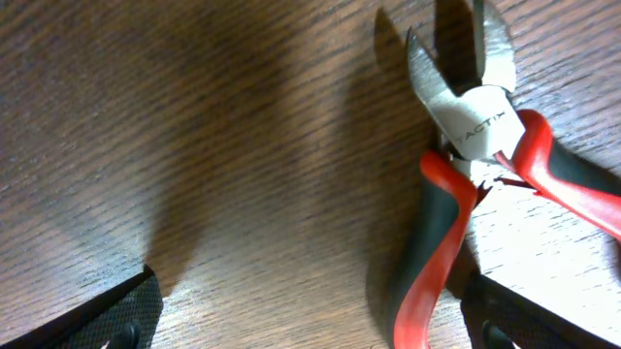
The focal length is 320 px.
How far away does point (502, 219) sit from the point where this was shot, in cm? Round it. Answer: 8
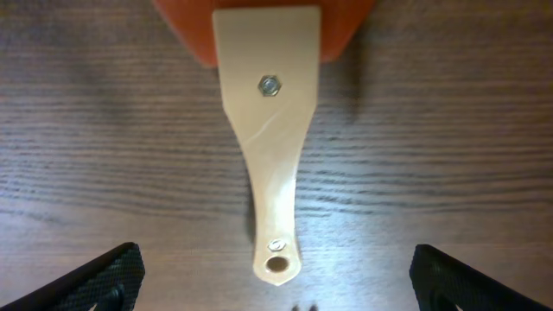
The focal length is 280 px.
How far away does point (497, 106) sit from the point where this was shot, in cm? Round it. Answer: 12
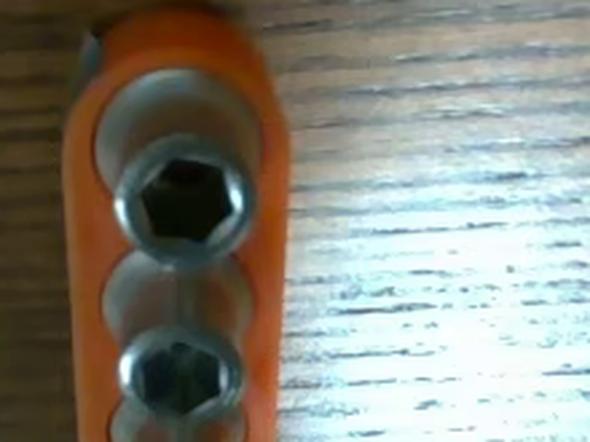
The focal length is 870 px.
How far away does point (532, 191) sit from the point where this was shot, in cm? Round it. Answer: 8
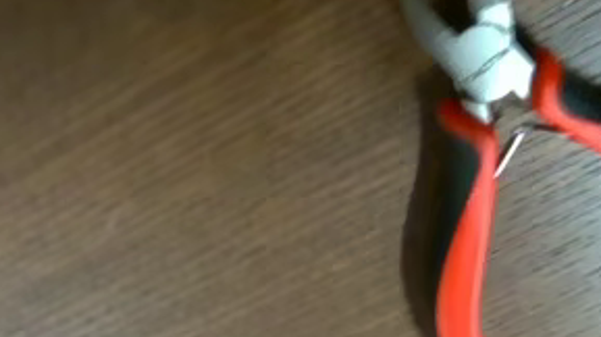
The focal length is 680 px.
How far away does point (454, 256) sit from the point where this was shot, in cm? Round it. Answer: 14
